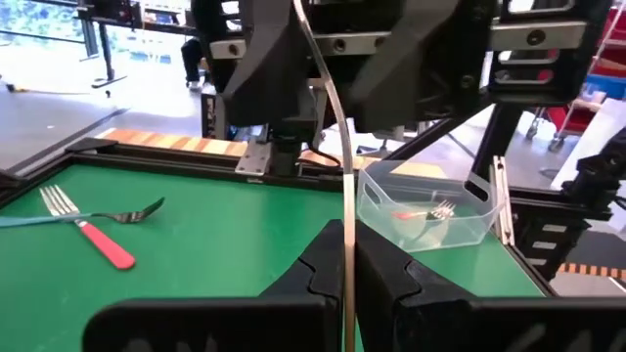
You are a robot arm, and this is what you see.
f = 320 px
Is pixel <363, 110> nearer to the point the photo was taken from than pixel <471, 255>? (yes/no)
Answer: Yes
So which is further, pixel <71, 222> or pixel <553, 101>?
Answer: Pixel <71, 222>
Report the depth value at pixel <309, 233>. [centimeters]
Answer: 45.1cm
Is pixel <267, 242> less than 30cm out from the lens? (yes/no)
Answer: No
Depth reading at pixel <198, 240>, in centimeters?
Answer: 40.9cm
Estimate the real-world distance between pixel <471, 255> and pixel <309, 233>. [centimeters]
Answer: 23.6cm
